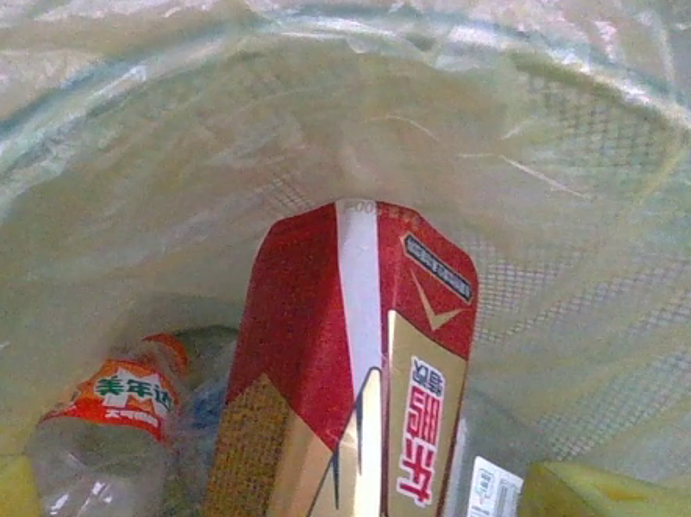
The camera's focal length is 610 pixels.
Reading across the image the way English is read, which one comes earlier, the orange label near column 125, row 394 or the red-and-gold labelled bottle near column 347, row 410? the orange label
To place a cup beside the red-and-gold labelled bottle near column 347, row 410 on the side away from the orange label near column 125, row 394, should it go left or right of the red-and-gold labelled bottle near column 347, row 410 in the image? right
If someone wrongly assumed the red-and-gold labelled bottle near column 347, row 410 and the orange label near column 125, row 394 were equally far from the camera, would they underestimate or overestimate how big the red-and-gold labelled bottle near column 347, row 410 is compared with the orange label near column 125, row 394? overestimate
